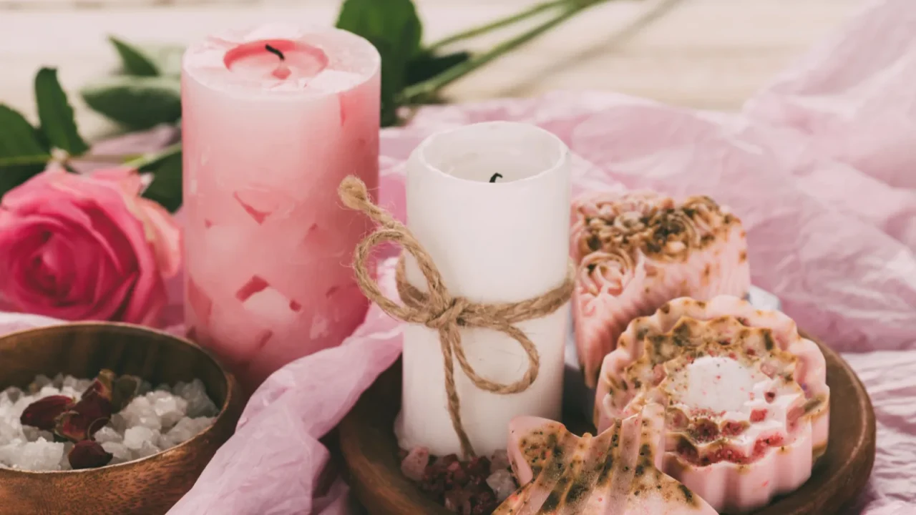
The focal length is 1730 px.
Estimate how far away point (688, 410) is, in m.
0.61
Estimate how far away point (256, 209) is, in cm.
65.1
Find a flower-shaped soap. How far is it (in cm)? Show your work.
Pixel: (723, 398)
Endpoints: (625, 332), (816, 458)
Apparent size = √((816 - 625)² + (458 - 332)²) = 229 px
Real size ≈ 8.2 cm
Distance from the camera = focal length · real size / apparent size = 1730 · 8.2 / 229 = 61.9 cm
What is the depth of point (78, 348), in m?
0.66
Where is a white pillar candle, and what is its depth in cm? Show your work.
Pixel: (486, 270)
Endpoints: (459, 452), (500, 122)
Apparent size = √((500 - 459)² + (452 - 122)²) = 333 px
Real size ≈ 11.9 cm
Distance from the camera = focal length · real size / apparent size = 1730 · 11.9 / 333 = 61.8 cm
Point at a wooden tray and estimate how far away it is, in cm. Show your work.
Pixel: (809, 499)
Endpoints: (343, 452), (871, 448)
Apparent size = √((871 - 343)² + (452 - 448)²) = 528 px
Real size ≈ 19.1 cm
Distance from the camera = focal length · real size / apparent size = 1730 · 19.1 / 528 = 62.6 cm
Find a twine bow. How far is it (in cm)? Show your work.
Pixel: (445, 306)
Endpoints: (338, 191), (530, 383)
Apparent size = √((530 - 338)² + (383 - 191)²) = 272 px
Real size ≈ 9.6 cm
Distance from the camera = focal length · real size / apparent size = 1730 · 9.6 / 272 = 61.1 cm
